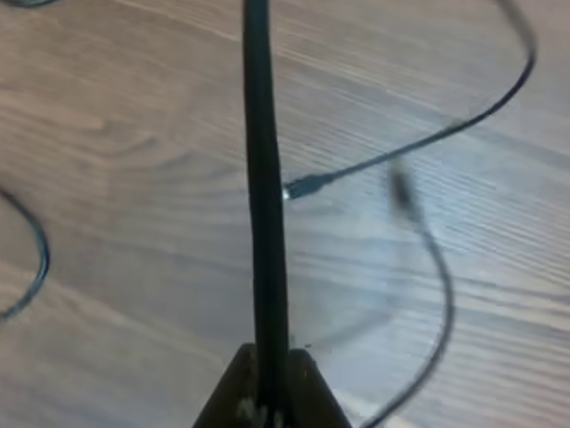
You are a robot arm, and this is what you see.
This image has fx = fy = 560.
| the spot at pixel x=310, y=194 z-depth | 15.8in |
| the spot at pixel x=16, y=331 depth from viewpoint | 15.6in |
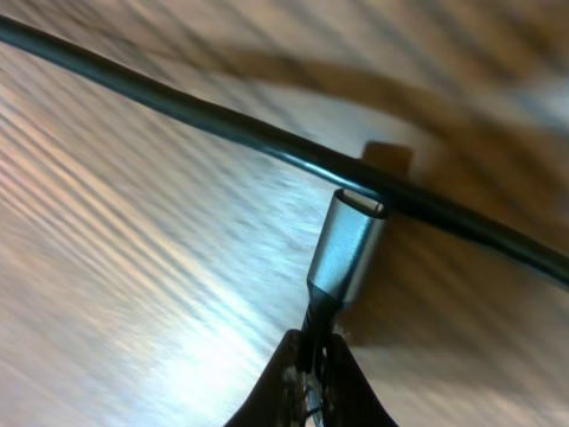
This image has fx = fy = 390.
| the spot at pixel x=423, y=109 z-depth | 2.5in |
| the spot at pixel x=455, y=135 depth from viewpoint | 2.5in |
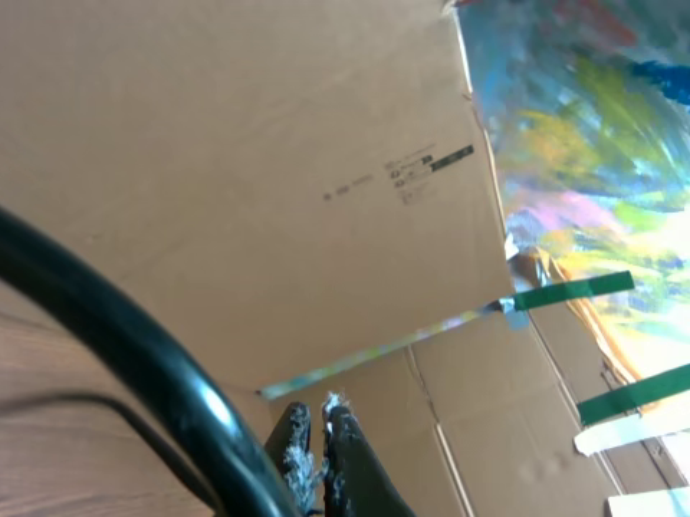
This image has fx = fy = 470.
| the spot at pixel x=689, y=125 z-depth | 47.4in |
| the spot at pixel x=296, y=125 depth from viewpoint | 22.1in |
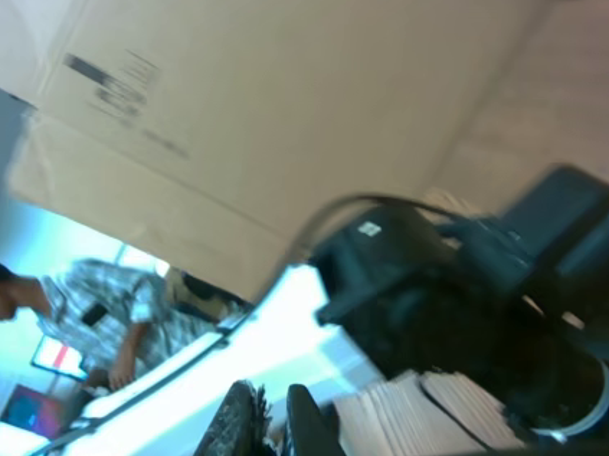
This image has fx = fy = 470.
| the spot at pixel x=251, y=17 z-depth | 28.6in |
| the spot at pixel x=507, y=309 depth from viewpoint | 9.1in |
